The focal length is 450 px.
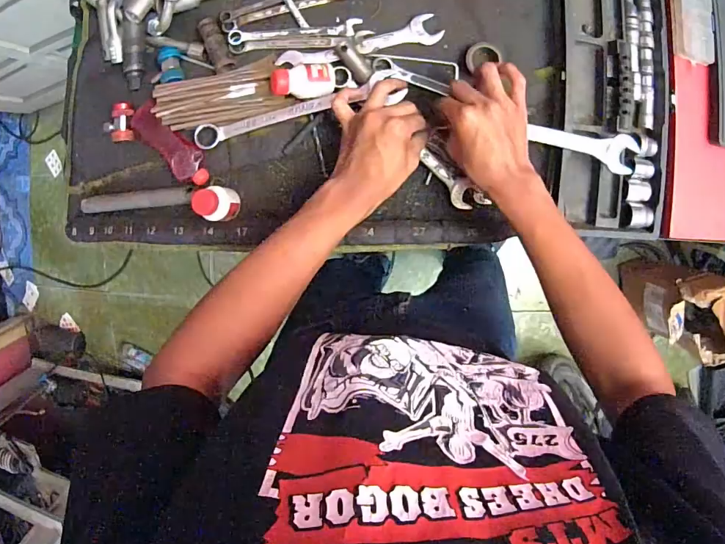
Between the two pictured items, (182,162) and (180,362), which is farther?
(182,162)

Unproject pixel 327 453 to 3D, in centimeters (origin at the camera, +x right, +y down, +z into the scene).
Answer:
(-1.9, 9.7, 22.8)

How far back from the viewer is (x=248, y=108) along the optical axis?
494 mm

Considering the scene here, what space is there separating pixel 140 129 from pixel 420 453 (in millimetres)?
489

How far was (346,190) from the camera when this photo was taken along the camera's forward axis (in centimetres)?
44.5

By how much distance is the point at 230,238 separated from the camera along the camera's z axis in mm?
534

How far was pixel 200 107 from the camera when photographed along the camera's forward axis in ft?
1.59

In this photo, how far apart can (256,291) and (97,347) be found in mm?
1308

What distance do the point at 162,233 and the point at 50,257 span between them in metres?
1.17

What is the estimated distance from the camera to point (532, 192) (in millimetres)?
416

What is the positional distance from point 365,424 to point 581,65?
1.583 feet

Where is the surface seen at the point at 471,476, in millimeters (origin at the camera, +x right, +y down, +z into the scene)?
(57, 110, 221)

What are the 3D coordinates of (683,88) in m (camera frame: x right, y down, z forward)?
(0.423, -0.242, 0.453)

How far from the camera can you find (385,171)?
0.45m

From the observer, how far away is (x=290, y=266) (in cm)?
41.4

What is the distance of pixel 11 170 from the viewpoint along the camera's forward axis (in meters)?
1.21

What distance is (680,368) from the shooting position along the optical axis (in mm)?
1347

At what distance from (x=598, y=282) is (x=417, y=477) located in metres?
0.25

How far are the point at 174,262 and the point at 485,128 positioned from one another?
1.14 metres

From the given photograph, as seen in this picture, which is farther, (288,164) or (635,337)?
(288,164)

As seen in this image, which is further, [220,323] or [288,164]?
[288,164]
